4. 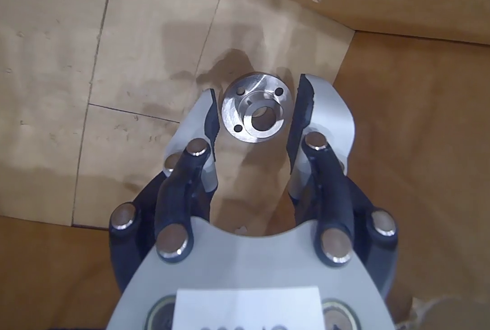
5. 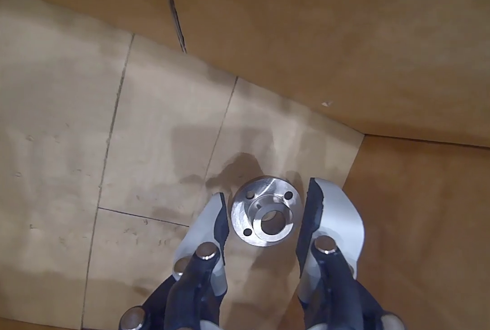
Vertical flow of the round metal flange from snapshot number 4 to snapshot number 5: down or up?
down
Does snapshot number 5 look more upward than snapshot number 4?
yes
